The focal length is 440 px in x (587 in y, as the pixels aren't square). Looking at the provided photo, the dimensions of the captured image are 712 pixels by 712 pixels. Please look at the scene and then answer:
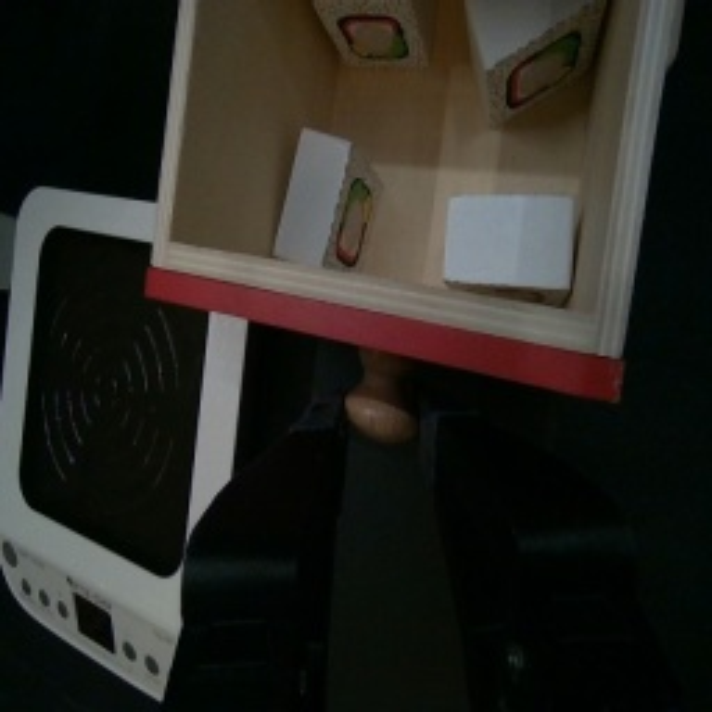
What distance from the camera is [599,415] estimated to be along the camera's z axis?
0.451 feet

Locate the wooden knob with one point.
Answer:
(382, 413)

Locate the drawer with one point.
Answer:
(385,332)

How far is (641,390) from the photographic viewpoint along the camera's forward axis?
13.4 centimetres
